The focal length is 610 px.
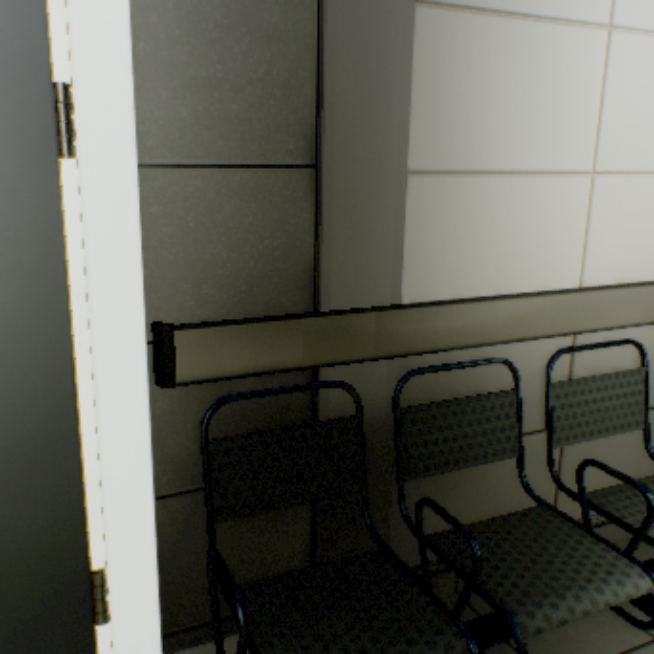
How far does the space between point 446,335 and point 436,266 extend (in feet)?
0.78

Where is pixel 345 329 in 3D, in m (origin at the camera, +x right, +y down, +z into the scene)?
(0.05, 0.01, 1.94)

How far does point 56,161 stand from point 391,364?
46.9 inches

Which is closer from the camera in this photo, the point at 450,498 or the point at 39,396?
the point at 39,396

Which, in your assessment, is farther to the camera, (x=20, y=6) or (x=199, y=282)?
(x=199, y=282)

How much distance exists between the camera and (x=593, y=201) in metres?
2.35

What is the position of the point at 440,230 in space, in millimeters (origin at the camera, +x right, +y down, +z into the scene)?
(374, -327, 2071)

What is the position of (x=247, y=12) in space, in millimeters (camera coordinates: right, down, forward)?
(-218, -852, 1624)

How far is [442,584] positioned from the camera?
2.44m

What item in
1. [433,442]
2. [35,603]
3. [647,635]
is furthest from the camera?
[647,635]

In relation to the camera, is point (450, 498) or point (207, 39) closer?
point (207, 39)

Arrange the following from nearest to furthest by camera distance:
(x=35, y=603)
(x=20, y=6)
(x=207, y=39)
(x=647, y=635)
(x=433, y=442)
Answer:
(x=20, y=6), (x=207, y=39), (x=35, y=603), (x=433, y=442), (x=647, y=635)

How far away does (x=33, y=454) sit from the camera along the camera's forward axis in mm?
1626

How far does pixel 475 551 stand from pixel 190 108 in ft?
4.59

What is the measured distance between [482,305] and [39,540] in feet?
5.18

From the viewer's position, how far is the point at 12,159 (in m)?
1.44

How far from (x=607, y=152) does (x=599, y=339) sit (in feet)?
2.40

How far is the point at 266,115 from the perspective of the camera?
171 centimetres

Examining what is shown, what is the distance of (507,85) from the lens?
2.05 meters

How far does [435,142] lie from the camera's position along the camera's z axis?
198cm

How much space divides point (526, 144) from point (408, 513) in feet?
4.34

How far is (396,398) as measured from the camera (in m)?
2.06

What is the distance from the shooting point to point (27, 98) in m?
1.42
